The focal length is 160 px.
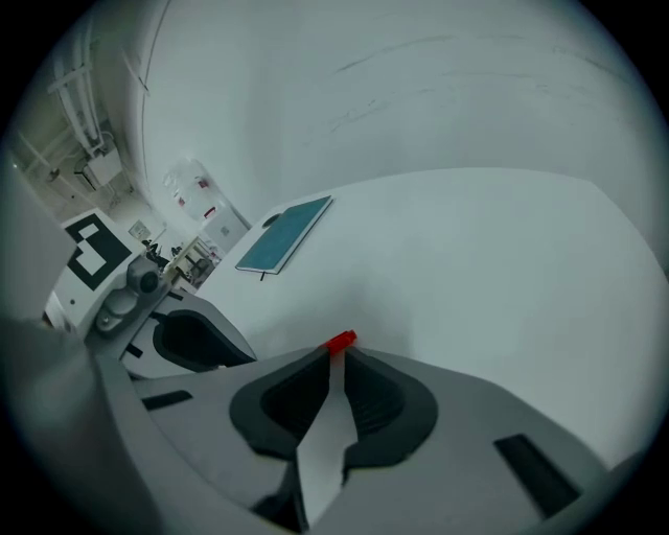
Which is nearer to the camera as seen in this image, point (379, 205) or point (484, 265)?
point (484, 265)

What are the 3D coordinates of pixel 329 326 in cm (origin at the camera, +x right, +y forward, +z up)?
(-0.7, 14.0, -5.3)

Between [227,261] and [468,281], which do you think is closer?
[468,281]

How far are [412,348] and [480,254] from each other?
11.2cm

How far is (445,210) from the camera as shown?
178mm

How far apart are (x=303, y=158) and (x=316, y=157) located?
0.061m

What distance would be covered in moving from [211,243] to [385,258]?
53.29 inches

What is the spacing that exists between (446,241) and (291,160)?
69.3cm

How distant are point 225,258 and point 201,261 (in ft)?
15.391

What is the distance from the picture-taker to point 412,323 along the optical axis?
0.370ft

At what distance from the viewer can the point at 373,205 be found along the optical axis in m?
0.253

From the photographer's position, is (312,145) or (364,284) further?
(312,145)

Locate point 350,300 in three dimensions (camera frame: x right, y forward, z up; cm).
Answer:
(1.3, 15.0, -3.1)

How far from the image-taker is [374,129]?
386 mm

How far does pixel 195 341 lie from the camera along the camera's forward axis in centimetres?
11.4

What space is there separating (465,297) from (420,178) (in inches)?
10.20

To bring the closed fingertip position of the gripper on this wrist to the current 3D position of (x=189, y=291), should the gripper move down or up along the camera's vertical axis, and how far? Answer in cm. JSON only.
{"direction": "down", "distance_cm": 10.4}

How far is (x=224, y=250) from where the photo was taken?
105.7 centimetres

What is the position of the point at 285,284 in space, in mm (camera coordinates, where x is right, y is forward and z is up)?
(-68, 205, -22)

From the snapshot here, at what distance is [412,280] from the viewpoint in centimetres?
13.7

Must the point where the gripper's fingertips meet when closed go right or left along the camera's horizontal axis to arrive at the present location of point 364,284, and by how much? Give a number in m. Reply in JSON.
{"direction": "right", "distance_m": 0.034}

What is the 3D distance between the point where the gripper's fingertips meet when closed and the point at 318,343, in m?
0.031

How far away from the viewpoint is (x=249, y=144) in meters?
0.581

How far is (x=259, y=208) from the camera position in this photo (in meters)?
0.936

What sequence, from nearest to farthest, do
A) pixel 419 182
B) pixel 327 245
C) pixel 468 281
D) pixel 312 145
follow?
pixel 468 281 < pixel 327 245 < pixel 419 182 < pixel 312 145

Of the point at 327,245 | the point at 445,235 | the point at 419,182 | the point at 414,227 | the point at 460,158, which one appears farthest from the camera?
the point at 460,158

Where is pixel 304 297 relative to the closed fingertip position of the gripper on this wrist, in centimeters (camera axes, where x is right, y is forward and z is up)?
(-3.0, 7.0, 2.0)
